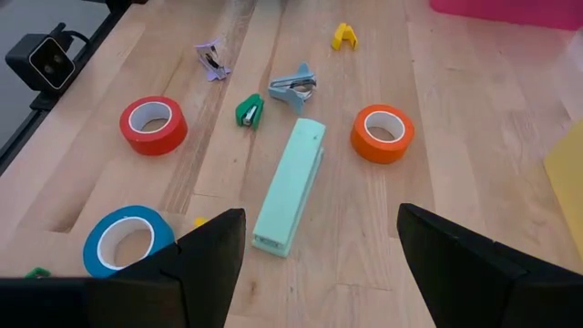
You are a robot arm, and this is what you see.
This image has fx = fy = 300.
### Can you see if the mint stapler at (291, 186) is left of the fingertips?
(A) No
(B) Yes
B

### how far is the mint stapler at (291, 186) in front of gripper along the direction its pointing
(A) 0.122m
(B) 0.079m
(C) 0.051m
A

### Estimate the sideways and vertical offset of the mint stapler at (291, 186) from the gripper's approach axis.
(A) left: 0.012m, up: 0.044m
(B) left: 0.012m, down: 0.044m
B

